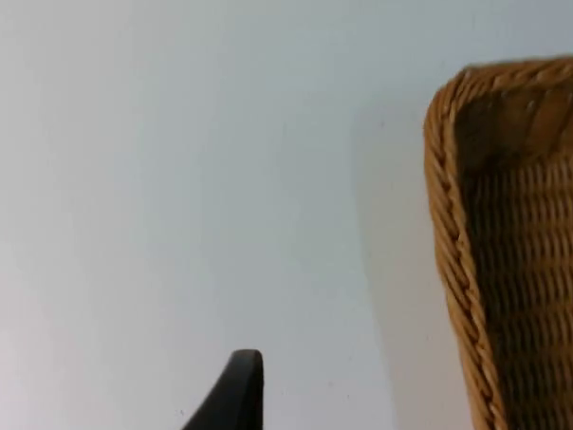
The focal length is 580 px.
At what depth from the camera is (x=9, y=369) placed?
0.320 metres

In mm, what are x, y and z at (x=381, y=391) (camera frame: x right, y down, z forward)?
(52, 97, 318)

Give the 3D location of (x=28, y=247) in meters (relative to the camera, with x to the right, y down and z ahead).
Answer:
(-0.146, 0.018, 0.332)

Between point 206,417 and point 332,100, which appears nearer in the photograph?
point 206,417

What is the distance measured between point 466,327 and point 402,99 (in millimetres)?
148

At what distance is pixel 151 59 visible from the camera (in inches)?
13.89

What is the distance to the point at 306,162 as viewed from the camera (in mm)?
342

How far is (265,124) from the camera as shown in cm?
34.6

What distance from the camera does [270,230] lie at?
0.335m

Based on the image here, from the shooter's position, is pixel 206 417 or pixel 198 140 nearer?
pixel 206 417

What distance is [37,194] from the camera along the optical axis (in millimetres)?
338

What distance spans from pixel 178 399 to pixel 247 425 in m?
0.250

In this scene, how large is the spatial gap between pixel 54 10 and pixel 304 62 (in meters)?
0.155

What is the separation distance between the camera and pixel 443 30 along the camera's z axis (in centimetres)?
35.7

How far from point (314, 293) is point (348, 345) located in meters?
0.034

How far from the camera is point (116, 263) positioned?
1.086 ft

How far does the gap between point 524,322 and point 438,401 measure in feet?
0.207

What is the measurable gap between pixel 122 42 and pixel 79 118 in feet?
0.175

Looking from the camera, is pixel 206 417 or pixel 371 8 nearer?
pixel 206 417

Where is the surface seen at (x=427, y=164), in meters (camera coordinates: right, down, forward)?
(0.068, -0.024, 0.281)

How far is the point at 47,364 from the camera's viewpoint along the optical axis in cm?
32.0
